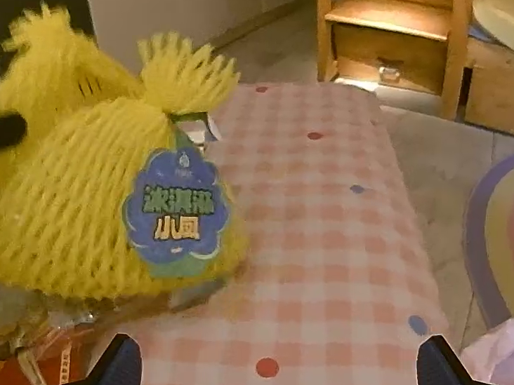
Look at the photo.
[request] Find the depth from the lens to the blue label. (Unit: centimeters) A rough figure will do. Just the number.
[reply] 22
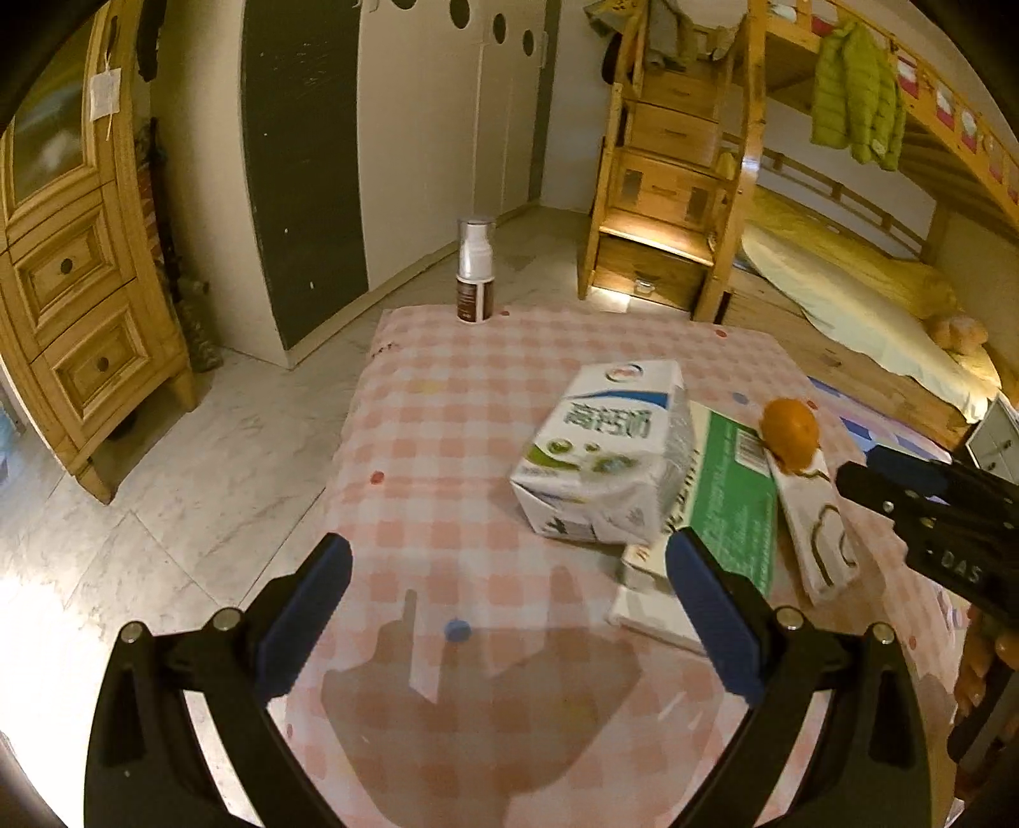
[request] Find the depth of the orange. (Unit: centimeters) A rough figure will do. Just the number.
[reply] 19
